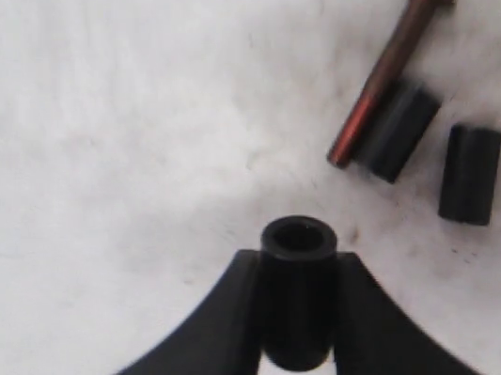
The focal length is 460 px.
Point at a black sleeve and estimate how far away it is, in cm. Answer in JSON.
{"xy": [298, 312], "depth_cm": 10.6}
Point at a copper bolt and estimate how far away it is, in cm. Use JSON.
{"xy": [391, 64], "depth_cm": 18.2}
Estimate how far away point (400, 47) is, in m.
0.181
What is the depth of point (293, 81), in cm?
19.6
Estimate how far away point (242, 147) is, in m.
0.200
